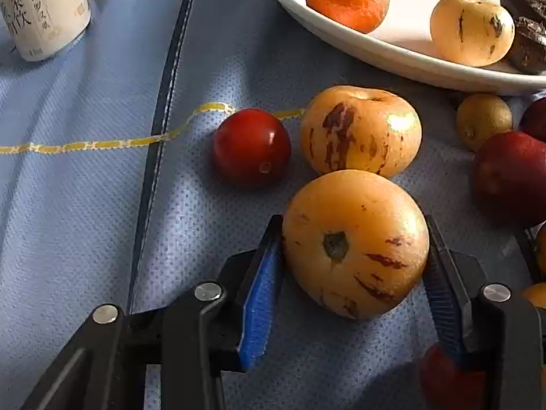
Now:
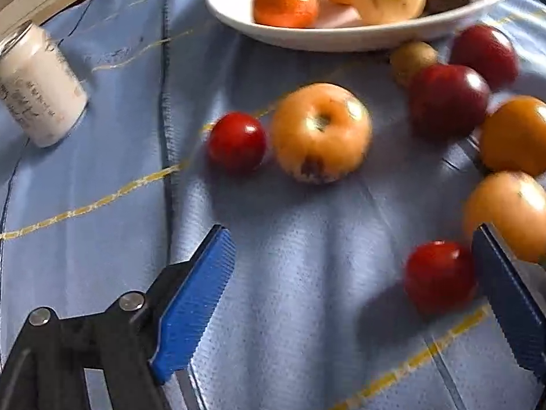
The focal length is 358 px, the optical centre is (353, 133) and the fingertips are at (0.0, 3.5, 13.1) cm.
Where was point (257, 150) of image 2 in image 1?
[276, 162]
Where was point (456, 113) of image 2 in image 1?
[529, 198]
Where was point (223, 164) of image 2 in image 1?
[230, 170]
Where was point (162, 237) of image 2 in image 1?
[134, 216]
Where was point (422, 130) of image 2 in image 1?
[486, 205]
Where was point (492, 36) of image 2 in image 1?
out of view
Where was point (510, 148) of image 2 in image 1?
out of view
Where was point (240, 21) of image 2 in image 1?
out of view
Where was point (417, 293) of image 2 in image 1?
[432, 389]
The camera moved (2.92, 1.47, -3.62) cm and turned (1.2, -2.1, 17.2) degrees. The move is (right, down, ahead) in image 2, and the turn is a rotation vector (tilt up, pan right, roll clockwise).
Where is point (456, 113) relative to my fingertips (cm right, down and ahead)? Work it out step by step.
In image 1: (529, 198)
Lens distortion: too large to triangulate
Estimated depth: about 15.5 cm
Right of the camera = (x - centre x) * depth / focal length = (456 - 353) * 15.5 / 358 = 4.5 cm
Down from the camera = (y - centre y) * depth / focal length = (113 - 133) * 15.5 / 358 = -0.9 cm
From the fingertips = (right, down, depth) - fingertips = (4.5, -0.9, 15.5) - (0.0, 3.5, 13.1) = (4.5, -4.4, 2.4) cm
Would closing now pinch that exact spot? no
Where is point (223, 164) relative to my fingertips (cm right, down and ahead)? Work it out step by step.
In image 1: (230, 170)
Lens distortion: small
Corrected for the turn = (230, 170) rotated by (-1.2, 2.1, -17.2) degrees = (261, 210)
Shift in y = 210 - 164 = 46 px
Pixels from centre = 210 - 133 = 77 px
Depth = (focal length * move down - pixels from centre * move ahead) / shift = (358 * 1.47 - 77 * (-3.62)) / 46 = (526.26 - (-278.74)) / 46 = 805 / 46 = 17.5 cm
Right of the camera: about -6.7 cm
Down from the camera: about 1.6 cm
From the fingertips = (right, down, depth) - fingertips = (-6.7, 1.6, 17.5) - (0.0, 3.5, 13.1) = (-6.7, -1.9, 4.4) cm
Would closing now pinch that exact spot? no
